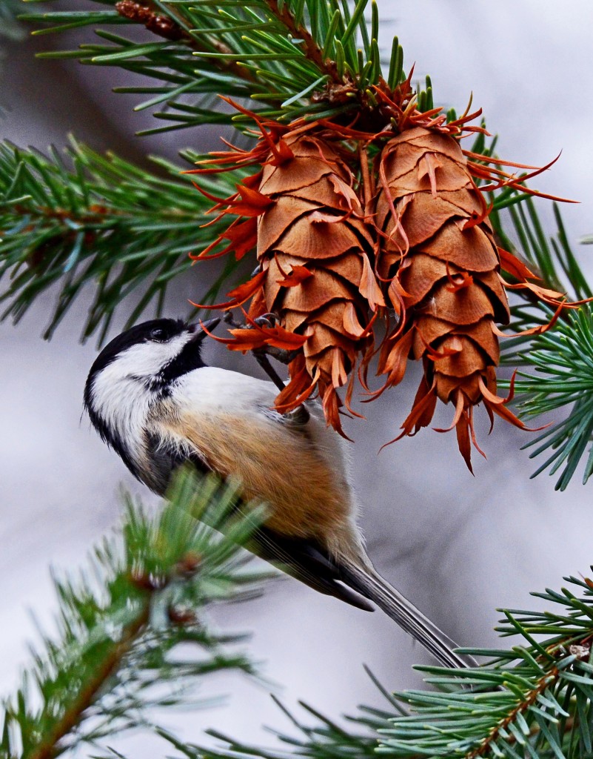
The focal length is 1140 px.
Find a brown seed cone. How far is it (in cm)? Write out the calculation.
Location: (439, 279)
Edge pixels: (417, 127), (469, 467)
Size in pixels = sqrt((469 - 417)^2 + (467 - 127)^2) = 344 px
Physical size: about 8.4 cm
Depth = focal length * physical size / size in pixels = 1140 * 8.4 / 344 = 27.8 cm
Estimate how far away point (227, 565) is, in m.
0.238
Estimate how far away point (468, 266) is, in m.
0.277
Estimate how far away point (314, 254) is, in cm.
28.0
